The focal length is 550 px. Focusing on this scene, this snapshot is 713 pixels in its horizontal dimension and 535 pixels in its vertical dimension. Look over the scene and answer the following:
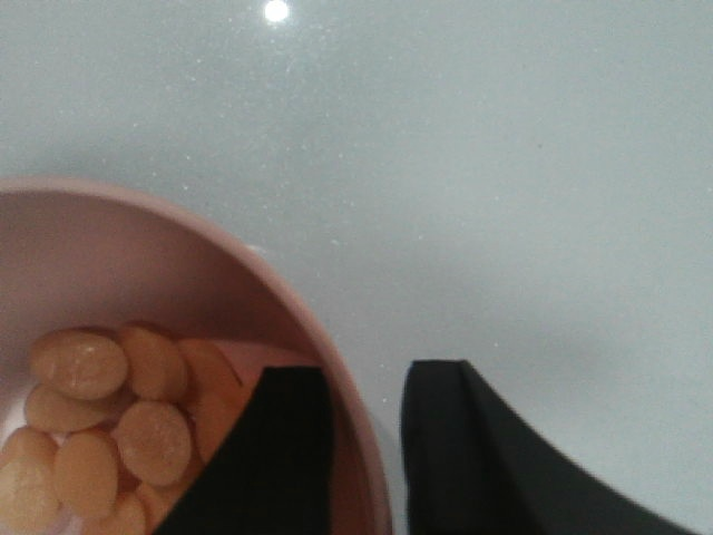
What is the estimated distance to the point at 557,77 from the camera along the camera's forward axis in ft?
0.527

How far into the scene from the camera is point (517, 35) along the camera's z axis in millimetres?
163

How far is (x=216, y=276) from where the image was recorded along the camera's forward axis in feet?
0.447

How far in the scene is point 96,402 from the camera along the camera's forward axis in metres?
0.144

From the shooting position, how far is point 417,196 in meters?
0.160

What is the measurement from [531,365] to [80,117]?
0.501 feet

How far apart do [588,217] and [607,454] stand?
64 millimetres

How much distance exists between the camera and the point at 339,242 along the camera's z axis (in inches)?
6.29

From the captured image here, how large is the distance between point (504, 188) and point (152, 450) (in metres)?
0.117

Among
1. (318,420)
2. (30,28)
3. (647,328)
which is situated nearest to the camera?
(318,420)

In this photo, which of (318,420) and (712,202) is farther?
(712,202)

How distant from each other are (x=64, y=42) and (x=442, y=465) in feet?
0.553

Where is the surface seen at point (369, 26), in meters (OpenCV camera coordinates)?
(0.005, -0.069, 0.167)

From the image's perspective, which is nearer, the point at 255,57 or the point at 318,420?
the point at 318,420

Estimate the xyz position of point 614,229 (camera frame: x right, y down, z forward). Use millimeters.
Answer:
(73, -7, 155)

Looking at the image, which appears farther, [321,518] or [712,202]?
[712,202]

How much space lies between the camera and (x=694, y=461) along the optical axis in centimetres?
14.6

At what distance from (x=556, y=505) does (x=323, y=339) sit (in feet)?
0.202

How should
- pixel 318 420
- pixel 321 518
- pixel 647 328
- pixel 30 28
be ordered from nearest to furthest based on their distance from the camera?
pixel 321 518, pixel 318 420, pixel 647 328, pixel 30 28

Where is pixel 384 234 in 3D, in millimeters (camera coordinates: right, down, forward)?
(9, -6, 159)

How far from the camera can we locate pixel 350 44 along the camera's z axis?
0.167 m

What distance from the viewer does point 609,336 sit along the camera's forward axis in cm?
15.1

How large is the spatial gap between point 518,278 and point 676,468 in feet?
0.210
